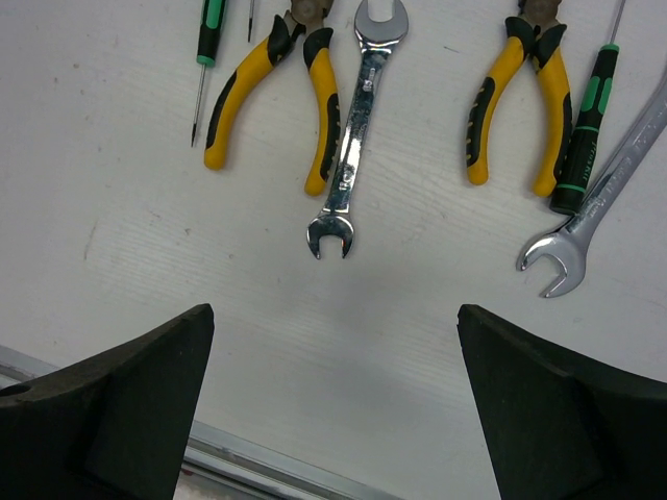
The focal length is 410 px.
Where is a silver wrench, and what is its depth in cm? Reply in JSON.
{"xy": [351, 125], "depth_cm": 24.2}
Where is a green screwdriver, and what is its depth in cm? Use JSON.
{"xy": [584, 135], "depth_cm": 22.8}
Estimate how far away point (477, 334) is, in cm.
12.8
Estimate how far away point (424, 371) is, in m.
0.254
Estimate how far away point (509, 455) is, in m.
0.105
